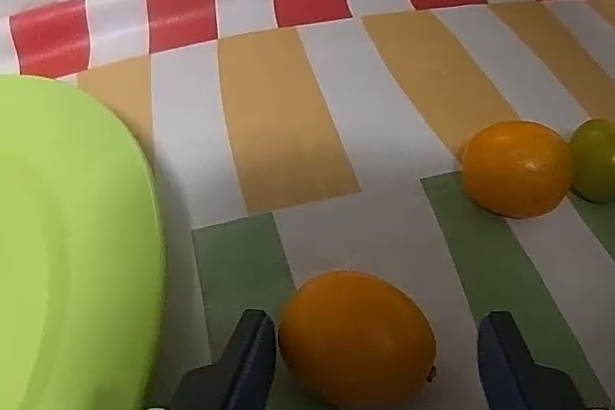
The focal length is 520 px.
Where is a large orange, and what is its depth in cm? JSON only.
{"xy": [355, 339], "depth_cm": 11.2}
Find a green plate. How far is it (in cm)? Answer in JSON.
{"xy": [30, 335], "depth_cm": 12.3}
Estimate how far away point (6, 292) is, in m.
0.131
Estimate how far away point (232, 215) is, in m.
0.164
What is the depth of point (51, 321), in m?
0.125
